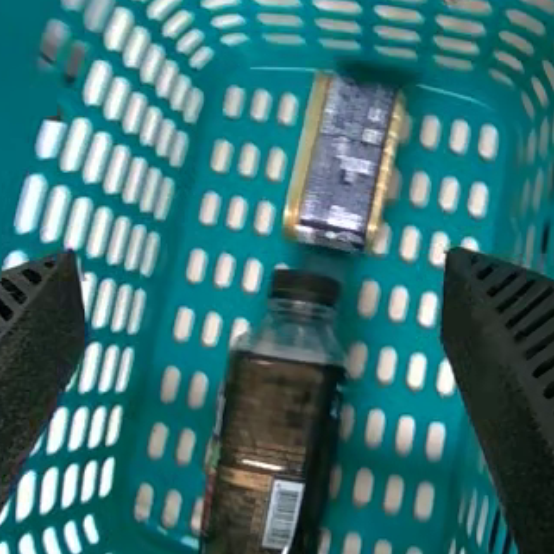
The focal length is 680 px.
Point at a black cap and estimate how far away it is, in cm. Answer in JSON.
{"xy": [308, 289], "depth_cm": 36.1}
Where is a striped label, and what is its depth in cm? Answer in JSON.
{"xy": [282, 515], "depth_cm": 33.0}
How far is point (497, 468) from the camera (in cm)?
10.5
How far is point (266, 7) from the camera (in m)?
0.382
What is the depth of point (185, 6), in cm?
36.8
